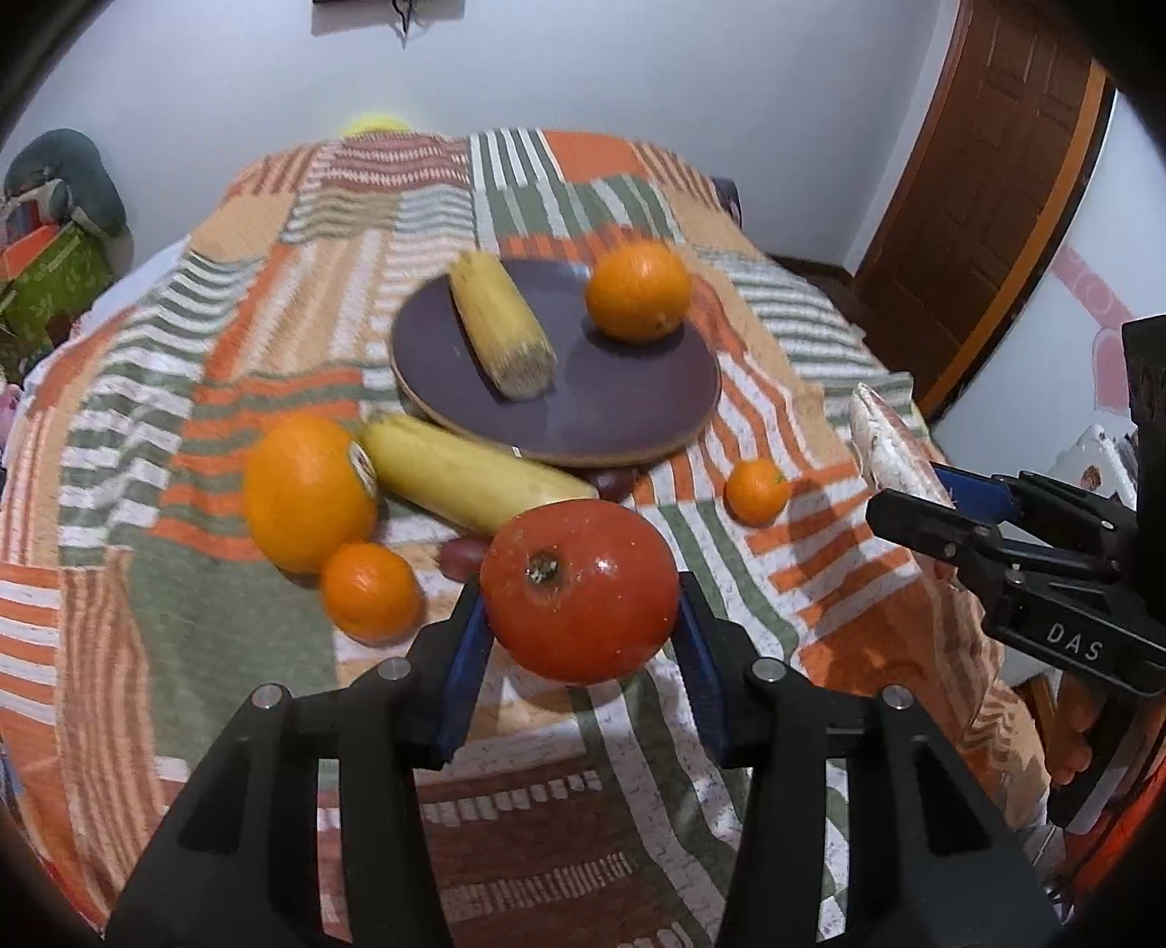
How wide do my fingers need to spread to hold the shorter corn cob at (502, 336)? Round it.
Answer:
4 cm.
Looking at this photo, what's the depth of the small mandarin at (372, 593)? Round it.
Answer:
14 cm.
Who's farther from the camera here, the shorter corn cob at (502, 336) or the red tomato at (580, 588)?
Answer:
The shorter corn cob.
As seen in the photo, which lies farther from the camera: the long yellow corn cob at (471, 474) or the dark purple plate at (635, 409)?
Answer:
The dark purple plate.
